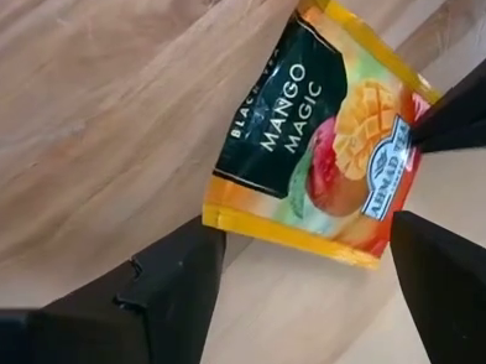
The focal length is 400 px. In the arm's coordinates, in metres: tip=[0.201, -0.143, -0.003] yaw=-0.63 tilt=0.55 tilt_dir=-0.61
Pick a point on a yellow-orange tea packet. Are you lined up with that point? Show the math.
Yellow-orange tea packet: pixel (310, 132)
Spot straight below the gripper: (308, 226)
Gap right in the picture ≈ 0.001 m
Gap up in the picture ≈ 0.027 m
Picture right, in the arm's axes = (cos(yaw), sin(yaw)) = (cos(-0.63), sin(-0.63)) = (0.808, -0.589)
Picture up, in the arm's axes = (-sin(yaw), cos(yaw)) = (0.589, 0.808)
Move = gap right × picture right + gap up × picture up = 0.001 × (0.808, -0.589) + 0.027 × (0.589, 0.808) = (0.017, 0.021) m
New position = tip + move = (0.201, -0.143) + (0.017, 0.021) = (0.218, -0.122) m
Distance to move = √(0.017² + 0.021²) = 0.027 m
Lined up (within 0.02 m)? 0.027 ≥ 0.02, so no
